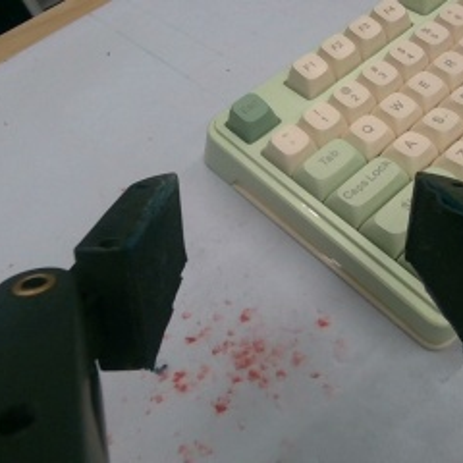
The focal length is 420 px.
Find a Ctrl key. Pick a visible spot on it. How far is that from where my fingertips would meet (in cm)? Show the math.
Where the fingertips would meet: at (292, 213), depth ≈ 10.8 cm
Ctrl key: at (251, 120), depth ≈ 18.7 cm
Forward = object depth − fingertip depth = 18.7 − 10.8 = 7.9 cm
Right of the fingertips ≈ -1.5 cm
Down from the fingertips ≈ -4.5 cm
Distance = √(forward² + right² + down²) = √(7.9² + (-1.5)² + (-4.5)²) = 9.2 cm
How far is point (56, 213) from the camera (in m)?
0.23
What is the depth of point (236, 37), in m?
0.30
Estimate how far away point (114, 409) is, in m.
0.16
